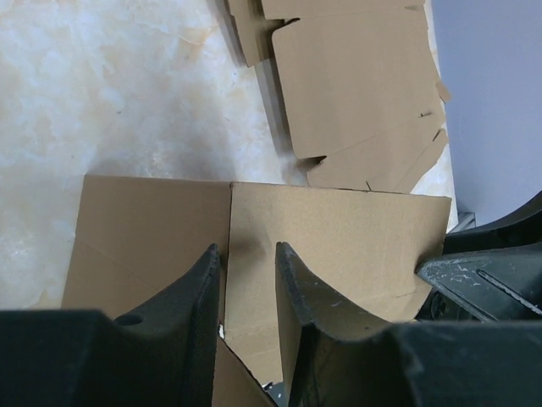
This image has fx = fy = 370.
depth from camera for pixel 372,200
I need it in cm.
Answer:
I'd estimate 20.1 centimeters.
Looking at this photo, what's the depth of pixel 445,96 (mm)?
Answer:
About 721 millimeters.
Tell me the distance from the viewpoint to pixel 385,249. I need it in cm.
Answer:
About 21.6 centimeters from the camera.
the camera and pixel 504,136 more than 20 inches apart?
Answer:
yes
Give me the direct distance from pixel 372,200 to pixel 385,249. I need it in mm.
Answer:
Straight line: 34 millimeters.
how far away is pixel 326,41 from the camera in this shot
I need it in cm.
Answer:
Roughly 50.3 centimeters.
